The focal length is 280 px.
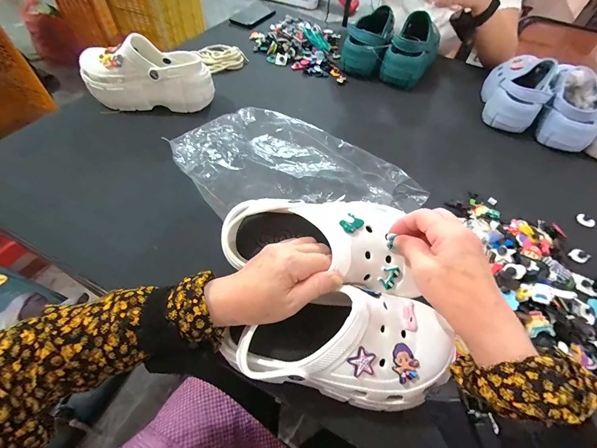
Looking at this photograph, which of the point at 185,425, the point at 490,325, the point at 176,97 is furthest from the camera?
the point at 176,97

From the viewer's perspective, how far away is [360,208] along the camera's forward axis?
340 mm

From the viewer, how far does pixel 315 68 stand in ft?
2.407

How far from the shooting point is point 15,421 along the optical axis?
216 millimetres

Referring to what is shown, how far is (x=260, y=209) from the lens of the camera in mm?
322

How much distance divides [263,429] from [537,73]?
992 millimetres

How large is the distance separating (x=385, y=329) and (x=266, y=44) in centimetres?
80.2

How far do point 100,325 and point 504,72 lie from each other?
0.911 meters

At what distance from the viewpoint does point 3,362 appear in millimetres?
225

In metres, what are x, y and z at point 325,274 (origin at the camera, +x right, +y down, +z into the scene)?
(0.025, 0.048, 0.267)

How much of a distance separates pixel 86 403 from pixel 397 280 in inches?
26.90

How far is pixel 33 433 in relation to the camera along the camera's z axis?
22.8 centimetres

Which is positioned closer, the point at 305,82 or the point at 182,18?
the point at 305,82

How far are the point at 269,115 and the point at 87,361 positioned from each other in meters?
0.387

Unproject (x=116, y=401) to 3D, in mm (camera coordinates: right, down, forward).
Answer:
(-590, 575, 915)

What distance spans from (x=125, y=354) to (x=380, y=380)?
228mm

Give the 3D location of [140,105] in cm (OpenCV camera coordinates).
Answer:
(-31.6, -23.7, 56.5)

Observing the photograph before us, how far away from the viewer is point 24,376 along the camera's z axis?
0.746 feet

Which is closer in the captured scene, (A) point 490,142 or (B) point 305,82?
(A) point 490,142

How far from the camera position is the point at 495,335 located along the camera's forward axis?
0.671ft

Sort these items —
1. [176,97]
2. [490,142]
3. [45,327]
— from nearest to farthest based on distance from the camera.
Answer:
1. [45,327]
2. [176,97]
3. [490,142]

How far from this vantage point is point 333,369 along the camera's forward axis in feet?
0.834

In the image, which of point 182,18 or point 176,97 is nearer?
point 176,97
